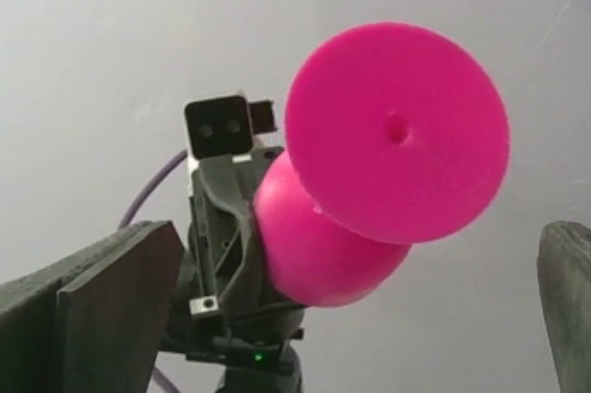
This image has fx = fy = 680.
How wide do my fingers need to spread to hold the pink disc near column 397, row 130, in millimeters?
71 millimeters wide.
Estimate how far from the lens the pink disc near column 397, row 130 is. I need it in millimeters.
Around 207 millimeters.
